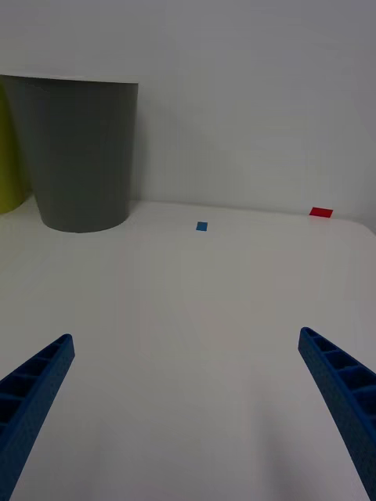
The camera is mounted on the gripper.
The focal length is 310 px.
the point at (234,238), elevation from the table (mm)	0
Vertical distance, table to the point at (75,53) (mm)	266
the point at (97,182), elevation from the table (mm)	85
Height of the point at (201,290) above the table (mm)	0
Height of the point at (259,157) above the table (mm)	111
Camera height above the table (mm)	233
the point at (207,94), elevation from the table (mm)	216
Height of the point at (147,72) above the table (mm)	244
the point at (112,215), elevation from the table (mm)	23
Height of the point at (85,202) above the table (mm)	55
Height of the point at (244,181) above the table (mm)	61
